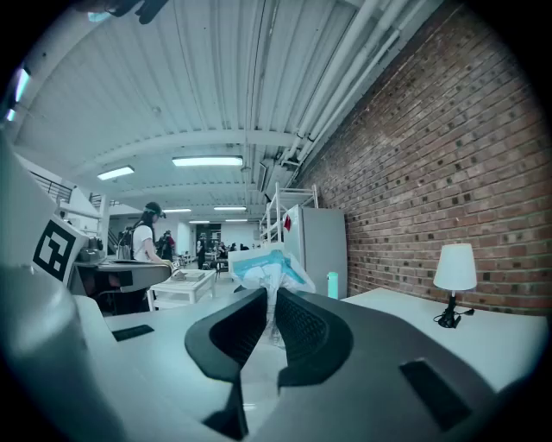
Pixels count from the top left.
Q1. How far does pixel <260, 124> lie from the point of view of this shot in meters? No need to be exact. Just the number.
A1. 1.7

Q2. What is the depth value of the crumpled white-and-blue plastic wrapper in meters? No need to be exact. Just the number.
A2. 0.1

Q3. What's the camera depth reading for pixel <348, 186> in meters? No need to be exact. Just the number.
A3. 1.3

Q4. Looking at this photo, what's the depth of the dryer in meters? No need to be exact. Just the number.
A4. not in this picture

